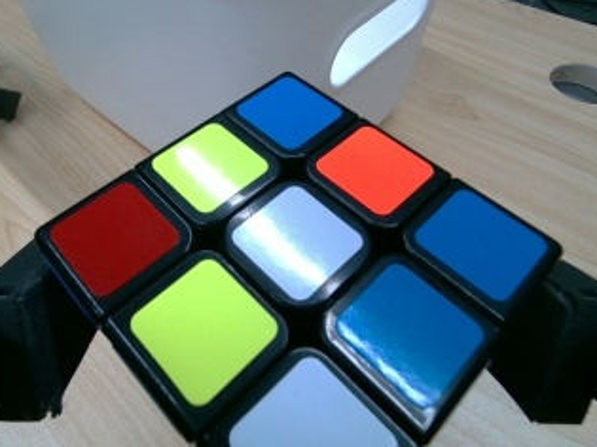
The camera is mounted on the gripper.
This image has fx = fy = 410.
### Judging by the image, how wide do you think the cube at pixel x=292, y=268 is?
Just about 2.0 centimetres.

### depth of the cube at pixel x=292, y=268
About 6.6 centimetres from the camera.

